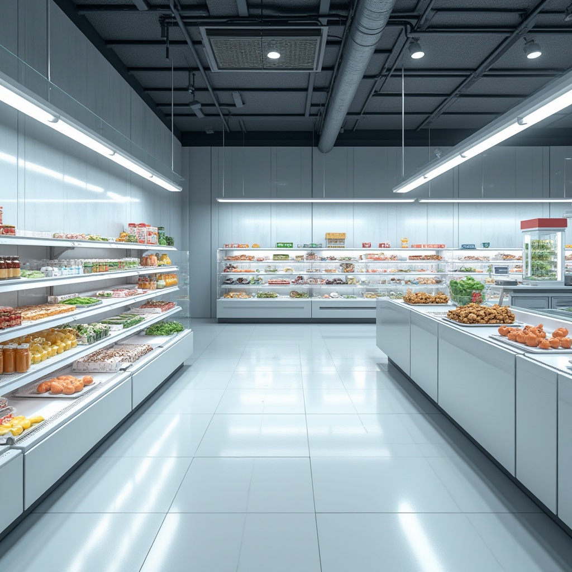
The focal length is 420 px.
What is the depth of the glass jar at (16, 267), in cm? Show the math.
Opposite edges: (15, 256), (16, 278)
True span ≈ 15.5 cm
Span in pixels = √((16 − 15)² + (278 − 256)²) = 22 px
Depth = focal length × true span / span in pixels = 420 × 15.5 / 22 = 295.9 cm
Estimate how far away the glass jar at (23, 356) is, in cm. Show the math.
Opposite edges: (23, 343), (23, 373)
True span ≈ 21.1 cm
Span in pixels = 373 − 343 = 30 px
Depth = focal length × true span / span in pixels = 420 × 21.1 / 30 = 295.4 cm
